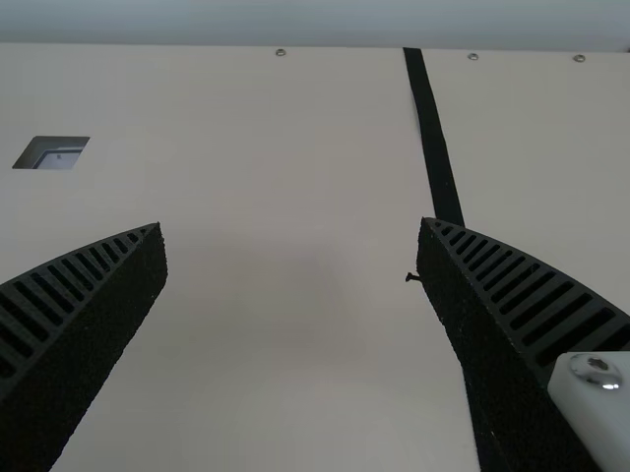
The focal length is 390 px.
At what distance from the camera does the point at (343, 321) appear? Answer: 28.6 cm
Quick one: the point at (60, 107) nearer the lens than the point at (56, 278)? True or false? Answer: false
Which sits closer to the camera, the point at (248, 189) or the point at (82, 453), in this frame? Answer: the point at (82, 453)
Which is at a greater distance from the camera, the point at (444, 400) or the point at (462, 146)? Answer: the point at (462, 146)
